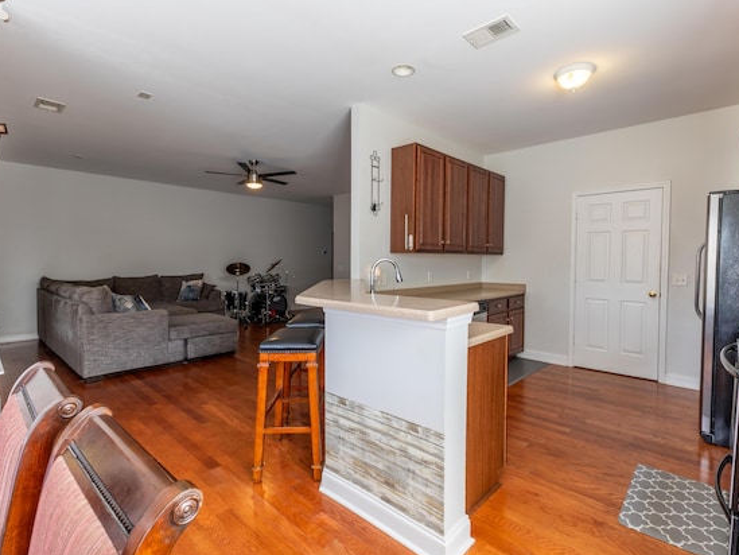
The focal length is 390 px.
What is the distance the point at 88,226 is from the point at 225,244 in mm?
2207

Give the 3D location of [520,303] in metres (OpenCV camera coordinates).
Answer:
(1.77, 0.30, 4.55)

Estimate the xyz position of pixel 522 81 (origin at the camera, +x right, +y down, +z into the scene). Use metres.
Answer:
(1.11, -1.42, 2.80)

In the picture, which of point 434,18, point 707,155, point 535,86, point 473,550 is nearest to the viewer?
point 473,550

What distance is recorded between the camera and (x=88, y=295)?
403cm

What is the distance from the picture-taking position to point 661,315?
3732mm

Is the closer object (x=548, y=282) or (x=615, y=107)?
(x=615, y=107)

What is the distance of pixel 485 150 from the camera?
184 inches

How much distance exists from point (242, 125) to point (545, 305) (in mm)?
3802

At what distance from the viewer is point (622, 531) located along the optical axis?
5.82 feet

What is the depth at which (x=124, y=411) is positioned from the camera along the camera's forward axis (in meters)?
3.18

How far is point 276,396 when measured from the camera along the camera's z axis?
8.33 feet

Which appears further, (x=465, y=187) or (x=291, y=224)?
(x=291, y=224)

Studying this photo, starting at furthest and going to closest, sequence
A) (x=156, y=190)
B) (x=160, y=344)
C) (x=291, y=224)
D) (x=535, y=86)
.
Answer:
(x=291, y=224) → (x=156, y=190) → (x=160, y=344) → (x=535, y=86)

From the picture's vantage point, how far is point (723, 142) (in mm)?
3350

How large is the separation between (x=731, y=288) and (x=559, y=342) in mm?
2133

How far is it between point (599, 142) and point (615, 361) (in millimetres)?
2298

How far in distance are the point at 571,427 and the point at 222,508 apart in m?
2.36

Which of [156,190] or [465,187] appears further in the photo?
[156,190]

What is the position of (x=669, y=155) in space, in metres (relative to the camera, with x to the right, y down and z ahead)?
(2.85, -1.16, 3.63)

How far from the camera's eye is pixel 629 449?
2.52 meters

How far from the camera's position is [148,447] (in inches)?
102

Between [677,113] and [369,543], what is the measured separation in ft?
13.8
